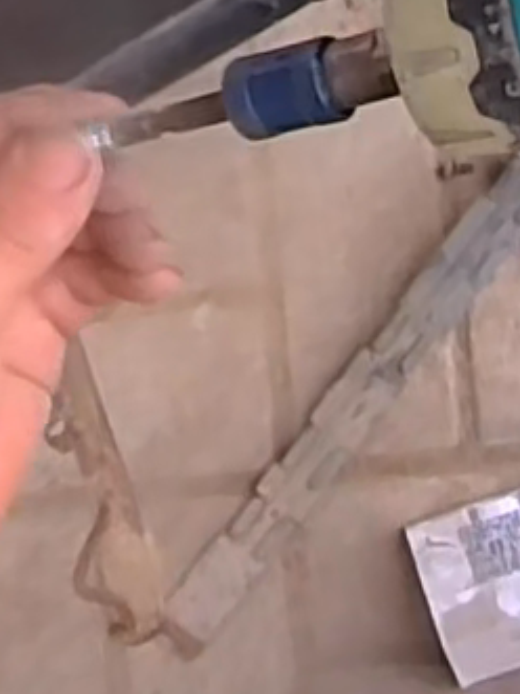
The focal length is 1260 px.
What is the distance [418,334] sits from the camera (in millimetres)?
643

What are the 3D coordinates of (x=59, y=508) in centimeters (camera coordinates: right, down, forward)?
(-10.5, 8.5, 67.8)

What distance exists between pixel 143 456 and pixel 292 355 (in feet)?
0.310

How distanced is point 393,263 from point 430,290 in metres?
0.032

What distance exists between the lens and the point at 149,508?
2.210ft

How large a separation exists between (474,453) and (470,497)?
0.023 m

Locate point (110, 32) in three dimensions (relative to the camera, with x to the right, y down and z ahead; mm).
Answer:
(-48, -102, 418)

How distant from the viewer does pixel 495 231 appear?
0.636 metres

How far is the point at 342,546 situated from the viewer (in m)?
0.670

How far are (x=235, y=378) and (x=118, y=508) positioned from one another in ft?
0.379

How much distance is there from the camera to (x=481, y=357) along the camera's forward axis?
662 millimetres

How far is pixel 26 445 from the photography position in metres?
0.336

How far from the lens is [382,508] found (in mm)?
670

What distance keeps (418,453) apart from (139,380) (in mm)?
153

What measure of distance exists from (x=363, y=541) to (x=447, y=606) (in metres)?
0.059

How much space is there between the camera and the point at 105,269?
12.88 inches

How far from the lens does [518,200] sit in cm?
62.8

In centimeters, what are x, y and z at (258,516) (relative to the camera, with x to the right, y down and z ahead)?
(0.0, 8.9, 66.3)
